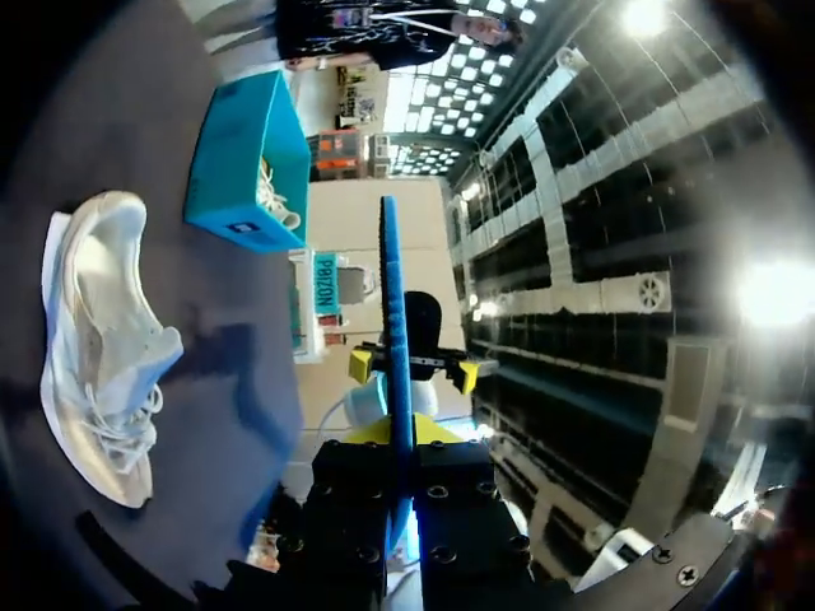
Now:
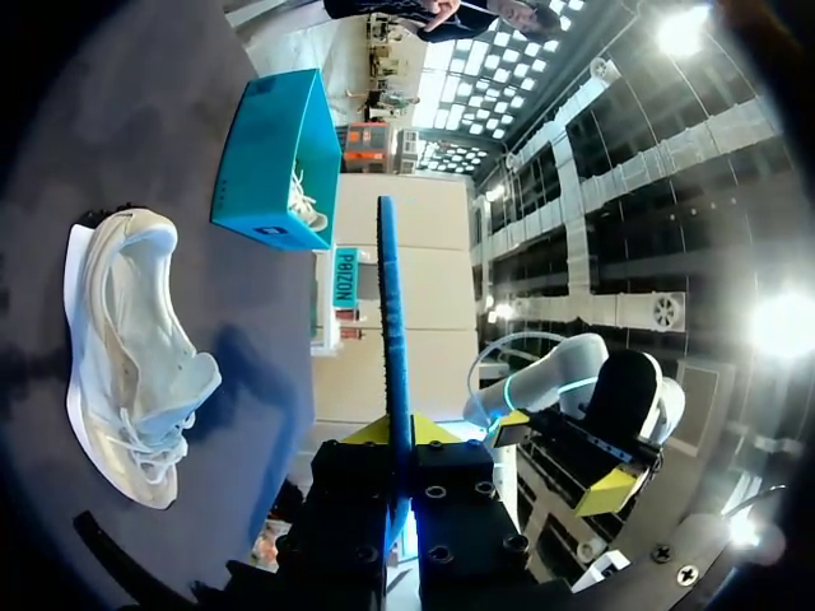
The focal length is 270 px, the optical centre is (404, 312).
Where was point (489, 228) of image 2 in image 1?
[467, 227]
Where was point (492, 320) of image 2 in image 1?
[477, 318]
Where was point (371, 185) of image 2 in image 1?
[346, 190]
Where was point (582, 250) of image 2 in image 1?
[562, 239]
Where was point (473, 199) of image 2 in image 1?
[449, 199]
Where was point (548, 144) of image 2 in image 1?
[520, 138]
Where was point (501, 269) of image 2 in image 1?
[482, 266]
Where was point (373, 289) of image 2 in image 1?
[355, 293]
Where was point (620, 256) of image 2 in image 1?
[601, 242]
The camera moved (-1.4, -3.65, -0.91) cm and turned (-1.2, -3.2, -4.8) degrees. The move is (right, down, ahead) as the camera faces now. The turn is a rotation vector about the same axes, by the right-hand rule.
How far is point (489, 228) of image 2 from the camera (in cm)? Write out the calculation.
Same point in image 1: (467, 227)
Lens distortion: small
Without the rotation = (467, 227) rotated by (1.2, 3.2, 4.8) degrees = (491, 226)
Parallax in x = 491 - 489 = 2 px, too small to triangulate
Estimated depth ≈ 769.5 cm
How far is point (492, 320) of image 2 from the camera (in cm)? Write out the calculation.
Same point in image 1: (477, 318)
Lens distortion: small
Without the rotation = (477, 318) rotated by (1.2, 3.2, 4.8) degrees = (493, 319)
Parallax in x = 493 - 492 = 1 px, too small to triangulate
Estimated depth ≈ 754.3 cm
